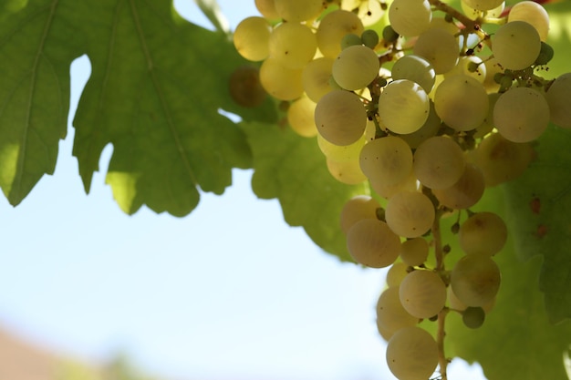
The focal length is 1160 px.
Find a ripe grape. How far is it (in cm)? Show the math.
Position in the image: (521, 114)
Edge pixels: (493, 122), (548, 107)
Apparent size = sqrt((548 - 493)**2 + (122 - 107)**2) = 57 px
Real size ~ 1.4 cm
Distance from the camera = focal length * real size / apparent size = 1160 * 1.4 / 57 = 28.5 cm
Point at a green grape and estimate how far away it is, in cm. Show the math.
Position in the image: (502, 159)
Edge pixels: (474, 162), (534, 155)
Apparent size = sqrt((534 - 474)**2 + (162 - 155)**2) = 60 px
Real size ~ 1.7 cm
Distance from the camera = focal length * real size / apparent size = 1160 * 1.7 / 60 = 32.9 cm
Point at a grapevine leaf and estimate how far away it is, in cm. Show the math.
Position in the image: (300, 183)
Edge pixels: (254, 123), (351, 260)
Apparent size = sqrt((351 - 254)**2 + (260 - 123)**2) = 168 px
Real size ~ 5.9 cm
Distance from the camera = focal length * real size / apparent size = 1160 * 5.9 / 168 = 40.7 cm
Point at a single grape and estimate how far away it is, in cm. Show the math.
Position in the image: (373, 243)
Edge pixels: (348, 231), (398, 256)
Apparent size = sqrt((398 - 348)**2 + (256 - 231)**2) = 56 px
Real size ~ 1.5 cm
Distance from the camera = focal length * real size / apparent size = 1160 * 1.5 / 56 = 31.1 cm
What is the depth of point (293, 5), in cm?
33.8
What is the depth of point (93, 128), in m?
0.396
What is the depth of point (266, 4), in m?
0.348
